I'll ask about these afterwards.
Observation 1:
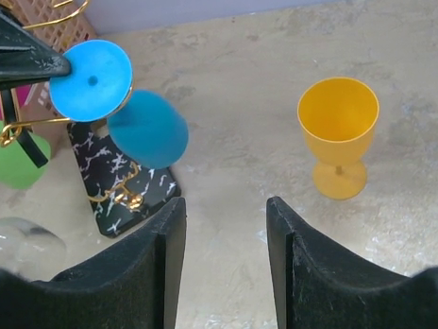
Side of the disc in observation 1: left.
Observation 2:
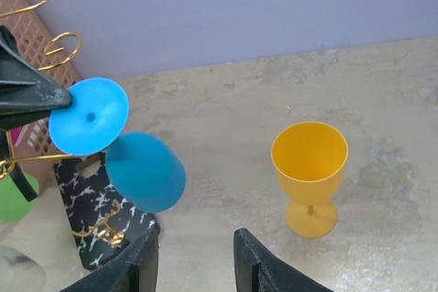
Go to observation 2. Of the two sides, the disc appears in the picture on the left.
